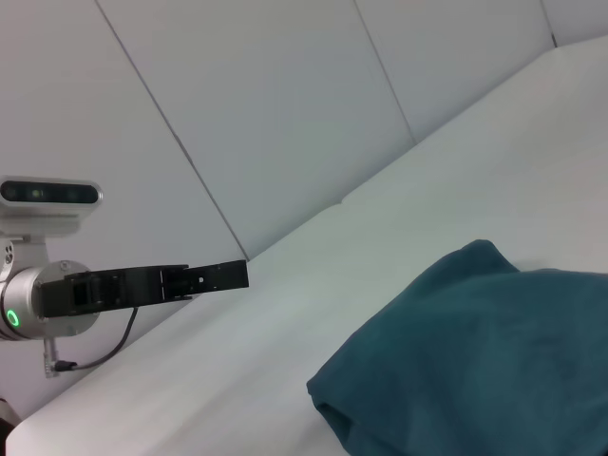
[request] distance from camera to the surface at <420, 290>? Roughly is fine. Write numbers in words.
[reply] Fifty-four centimetres.
[request] distance from camera to the surface at <463, 137>? Roughly is fine. Write numbers in words.
[reply] Ninety-six centimetres.
[request] distance from camera to the surface at <167, 110>? Roughly is fine. Write numbers in words.
[reply] Eighty-seven centimetres.
[request] distance from camera to the surface at <494, 106>? Roughly is fine. Write numbers in words.
[reply] One hundred two centimetres.
[request] distance from camera to the surface at <398, 95>? Roughly is fine. Write numbers in words.
[reply] One hundred four centimetres.
[request] distance from camera to the surface at <276, 52>? Roughly is fine. Write numbers in words.
[reply] Ninety-three centimetres.
[request] the depth at the surface at <306, 34>? Roughly is fine. Write numbers in words.
[reply] Ninety-five centimetres.
[request] The surface at <494, 106> and the surface at <306, 34>: distance? Roughly is fine. Write numbers in words.
[reply] Thirty-five centimetres.
